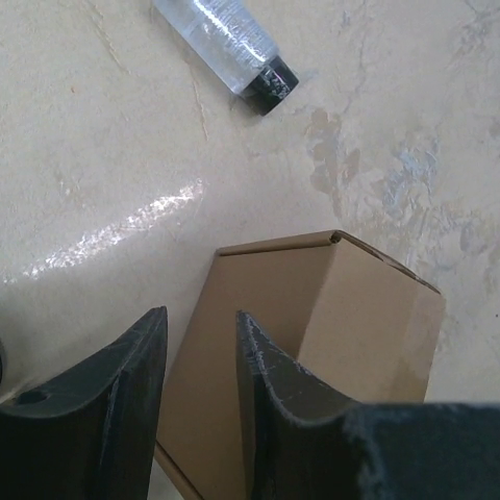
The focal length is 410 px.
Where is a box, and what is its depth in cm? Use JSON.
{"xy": [335, 302], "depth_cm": 14.2}
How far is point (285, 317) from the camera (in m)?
0.151
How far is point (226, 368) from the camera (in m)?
0.171
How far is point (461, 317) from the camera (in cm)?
31.1
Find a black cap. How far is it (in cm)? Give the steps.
Position in the image: (275, 82)
Opposite edges: (250, 105), (288, 68)
Span in pixels = √((288 - 250)² + (105 - 68)²) = 53 px
Real span ≈ 2.9 cm
Depth = focal length × real span / span in pixels = 410 × 2.9 / 53 = 22.4 cm
